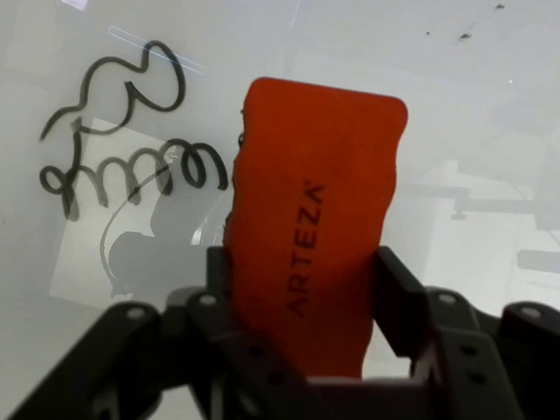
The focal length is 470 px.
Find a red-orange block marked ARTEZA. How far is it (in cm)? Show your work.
Pixel: (316, 167)
Endpoints: (229, 216), (378, 241)
Apparent size = √((378 − 229)² + (241 − 216)²) = 151 px
Real size ≈ 5.0 cm
Distance = focal length × real size ÷ apparent size = 470 × 5.0 ÷ 151 = 15.6 cm
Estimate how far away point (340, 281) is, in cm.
15.6
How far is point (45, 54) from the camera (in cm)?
29.5
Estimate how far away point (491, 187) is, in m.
0.279
